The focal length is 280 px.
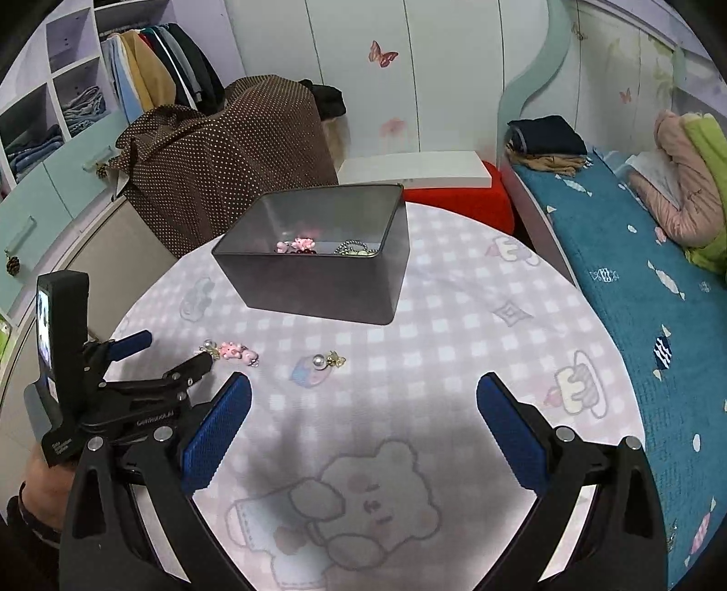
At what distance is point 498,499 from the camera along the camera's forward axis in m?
0.115

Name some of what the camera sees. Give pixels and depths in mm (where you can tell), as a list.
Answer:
- grey box (318, 282): 193 mm
- blue cover (638, 282)
- round table (524, 346): 177 mm
- brown dotted cloth (218, 159): 527 mm

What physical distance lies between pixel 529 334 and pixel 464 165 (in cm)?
105.0

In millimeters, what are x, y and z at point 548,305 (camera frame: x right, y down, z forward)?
(150, 8, 193)

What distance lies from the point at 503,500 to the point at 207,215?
824 mm

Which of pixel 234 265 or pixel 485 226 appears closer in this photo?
pixel 234 265

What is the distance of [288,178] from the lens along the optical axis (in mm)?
745

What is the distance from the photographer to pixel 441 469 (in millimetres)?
136

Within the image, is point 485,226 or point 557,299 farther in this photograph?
point 485,226

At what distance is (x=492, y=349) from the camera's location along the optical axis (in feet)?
0.594

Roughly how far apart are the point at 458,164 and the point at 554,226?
523mm

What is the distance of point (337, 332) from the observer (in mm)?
217

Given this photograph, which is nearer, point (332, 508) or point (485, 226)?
point (332, 508)

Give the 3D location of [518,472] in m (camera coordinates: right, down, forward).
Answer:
(0.049, 0.055, 0.066)

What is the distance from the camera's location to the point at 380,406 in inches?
6.74

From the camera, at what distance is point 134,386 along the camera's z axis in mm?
133

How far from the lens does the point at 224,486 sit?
0.472ft

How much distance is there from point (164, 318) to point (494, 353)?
33.3cm
